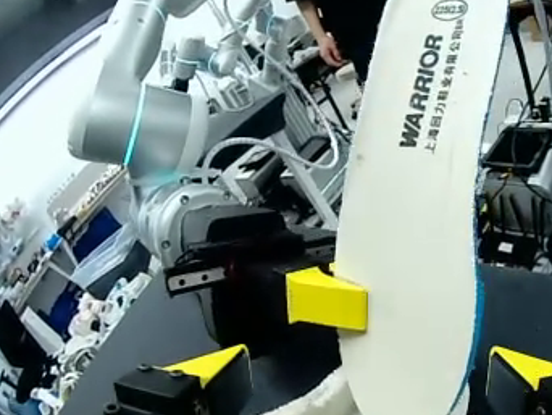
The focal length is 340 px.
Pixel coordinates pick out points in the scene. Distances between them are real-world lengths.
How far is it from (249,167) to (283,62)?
0.731 m

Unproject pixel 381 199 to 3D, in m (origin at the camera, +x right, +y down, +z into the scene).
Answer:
(0.044, -0.004, 0.138)

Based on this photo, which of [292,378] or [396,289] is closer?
[396,289]

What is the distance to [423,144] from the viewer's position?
12.1 centimetres

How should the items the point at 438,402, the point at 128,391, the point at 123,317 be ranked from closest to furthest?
the point at 128,391 → the point at 438,402 → the point at 123,317

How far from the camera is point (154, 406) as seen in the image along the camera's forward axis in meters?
0.069

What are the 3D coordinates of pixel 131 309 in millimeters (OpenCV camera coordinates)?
(-295, 187, 612)

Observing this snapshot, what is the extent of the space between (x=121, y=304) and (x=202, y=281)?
116.9 centimetres

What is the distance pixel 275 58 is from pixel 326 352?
5.745ft

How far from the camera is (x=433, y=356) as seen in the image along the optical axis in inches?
4.48

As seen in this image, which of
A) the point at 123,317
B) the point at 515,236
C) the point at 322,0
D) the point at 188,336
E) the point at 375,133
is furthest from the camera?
the point at 322,0

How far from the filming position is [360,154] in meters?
0.148

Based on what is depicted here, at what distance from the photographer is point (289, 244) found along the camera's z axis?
234 mm

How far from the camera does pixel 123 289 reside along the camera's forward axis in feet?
4.063

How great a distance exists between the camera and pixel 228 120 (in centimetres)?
156.1

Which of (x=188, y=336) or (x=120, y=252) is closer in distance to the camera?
(x=188, y=336)

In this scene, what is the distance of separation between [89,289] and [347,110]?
8.028 ft

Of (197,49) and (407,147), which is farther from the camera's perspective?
(197,49)

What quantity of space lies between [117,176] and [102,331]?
11.186 ft

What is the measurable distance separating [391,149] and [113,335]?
63.9 centimetres

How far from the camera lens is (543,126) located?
87.5cm

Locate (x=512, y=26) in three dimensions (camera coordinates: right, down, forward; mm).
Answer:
(846, -742, 952)

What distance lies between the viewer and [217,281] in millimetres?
213
